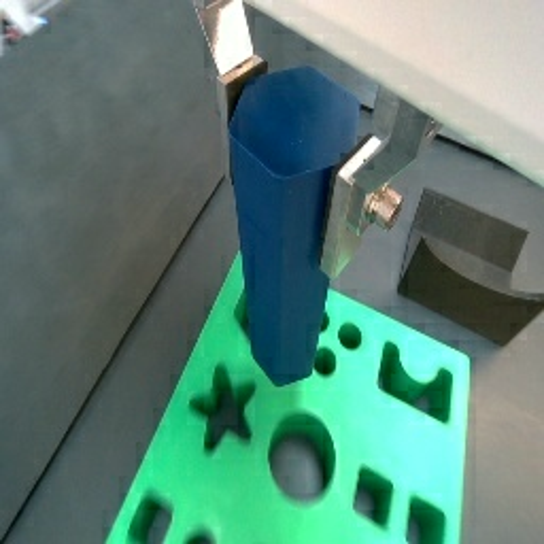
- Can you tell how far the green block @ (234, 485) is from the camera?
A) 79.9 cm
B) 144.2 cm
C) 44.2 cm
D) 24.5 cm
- D
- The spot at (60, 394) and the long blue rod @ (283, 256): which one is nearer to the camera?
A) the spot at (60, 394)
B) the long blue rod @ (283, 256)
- B
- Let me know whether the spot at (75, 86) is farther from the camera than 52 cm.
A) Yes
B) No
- B
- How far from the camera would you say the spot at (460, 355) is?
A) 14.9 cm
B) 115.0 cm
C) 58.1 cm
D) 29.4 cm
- D
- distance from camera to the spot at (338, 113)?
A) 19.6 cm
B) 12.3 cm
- B
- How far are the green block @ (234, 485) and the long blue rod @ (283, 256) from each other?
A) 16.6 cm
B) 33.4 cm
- A
